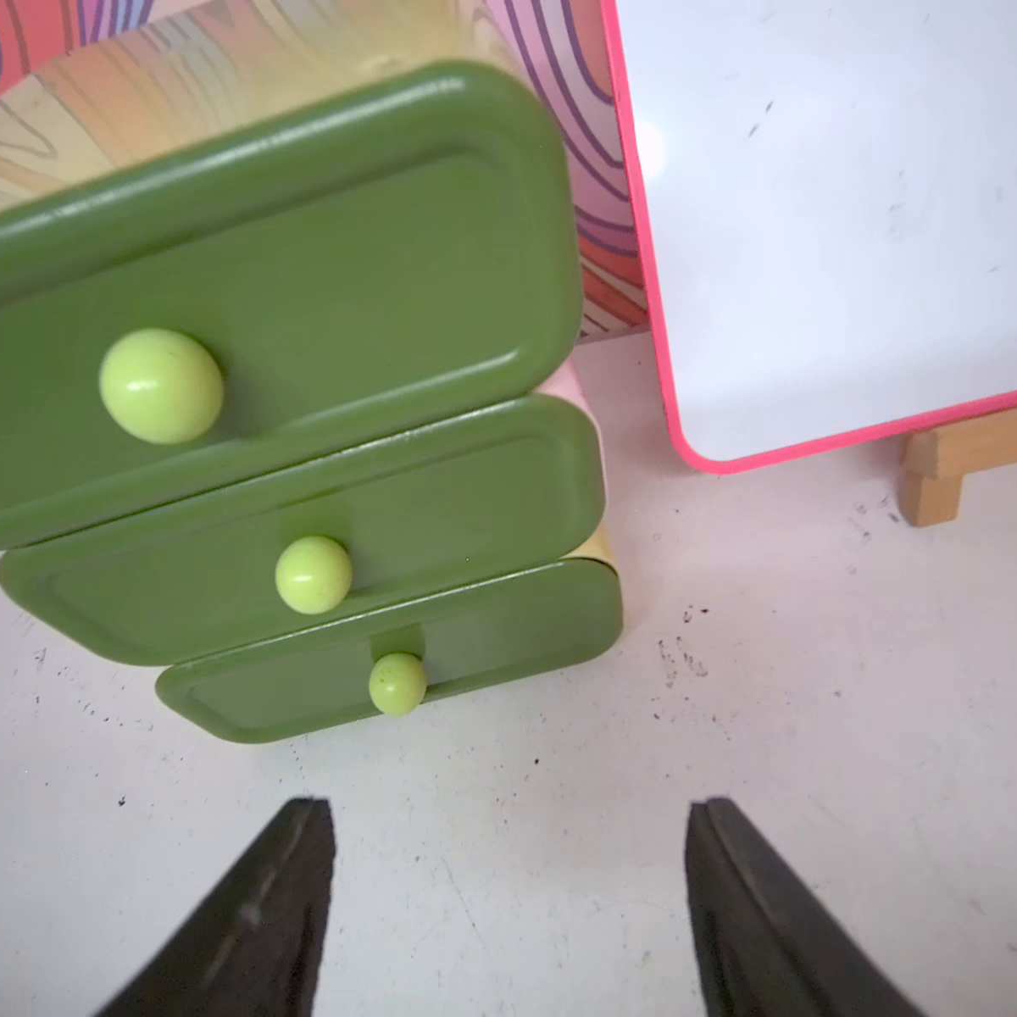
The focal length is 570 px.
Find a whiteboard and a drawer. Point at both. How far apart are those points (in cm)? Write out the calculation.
Whiteboard: at (973, 206), depth ≈ 22.4 cm
Drawer: at (526, 623), depth ≈ 24.3 cm
Offset in the image plane ≈ 23.6 cm
Depth offset = 24.3 − 22.4 = 1.9 cm
Straight-line distance = √(offset in the image plane² + depth offset²) = √(23.6² + 1.9²) = 23.7 cm
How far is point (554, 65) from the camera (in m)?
0.336
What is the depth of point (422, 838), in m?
0.243
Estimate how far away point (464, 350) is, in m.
0.148
